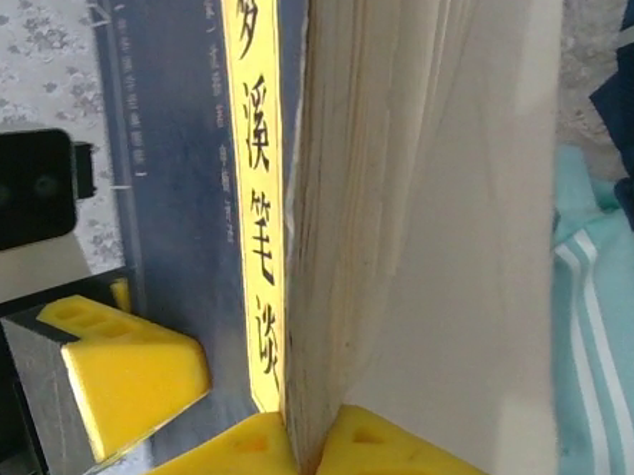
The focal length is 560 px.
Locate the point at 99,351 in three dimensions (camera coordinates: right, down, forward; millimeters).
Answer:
(-56, 29, 143)

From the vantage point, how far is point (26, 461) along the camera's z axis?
0.576ft

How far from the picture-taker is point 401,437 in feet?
0.266

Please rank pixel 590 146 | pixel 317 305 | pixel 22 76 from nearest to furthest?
pixel 317 305 < pixel 590 146 < pixel 22 76

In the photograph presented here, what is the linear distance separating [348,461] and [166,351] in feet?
0.289

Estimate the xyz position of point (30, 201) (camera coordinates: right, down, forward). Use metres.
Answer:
(-0.098, -0.012, 0.187)

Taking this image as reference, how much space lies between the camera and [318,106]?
0.241 ft

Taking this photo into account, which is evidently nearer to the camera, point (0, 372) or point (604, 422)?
point (0, 372)

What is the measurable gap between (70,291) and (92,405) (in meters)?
0.062

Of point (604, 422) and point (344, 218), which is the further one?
point (604, 422)

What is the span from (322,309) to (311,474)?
2.2 cm

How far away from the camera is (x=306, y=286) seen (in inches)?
3.06

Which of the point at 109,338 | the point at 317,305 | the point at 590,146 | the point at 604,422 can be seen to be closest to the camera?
the point at 317,305

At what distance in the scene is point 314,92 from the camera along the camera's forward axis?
0.073m

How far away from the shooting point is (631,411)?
282mm

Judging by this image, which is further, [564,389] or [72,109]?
[72,109]

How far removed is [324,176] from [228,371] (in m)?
0.081

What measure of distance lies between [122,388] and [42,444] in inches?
1.64

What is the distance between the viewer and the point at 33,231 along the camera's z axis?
0.616ft

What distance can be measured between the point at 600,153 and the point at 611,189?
0.064 metres

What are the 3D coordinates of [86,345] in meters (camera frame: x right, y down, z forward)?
(-0.060, 0.028, 0.144)

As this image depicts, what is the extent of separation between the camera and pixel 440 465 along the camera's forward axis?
72 millimetres

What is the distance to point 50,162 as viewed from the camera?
192mm
